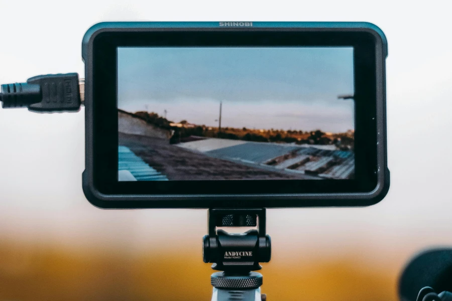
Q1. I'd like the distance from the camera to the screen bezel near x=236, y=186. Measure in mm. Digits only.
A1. 336

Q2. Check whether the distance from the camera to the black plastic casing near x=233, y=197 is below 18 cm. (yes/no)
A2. no

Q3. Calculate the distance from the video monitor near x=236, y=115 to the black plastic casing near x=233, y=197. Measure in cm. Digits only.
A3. 4.2

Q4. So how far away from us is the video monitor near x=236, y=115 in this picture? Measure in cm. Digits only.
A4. 34.0

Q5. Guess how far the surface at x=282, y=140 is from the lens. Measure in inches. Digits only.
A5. 13.6

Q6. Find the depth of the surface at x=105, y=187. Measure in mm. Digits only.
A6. 334

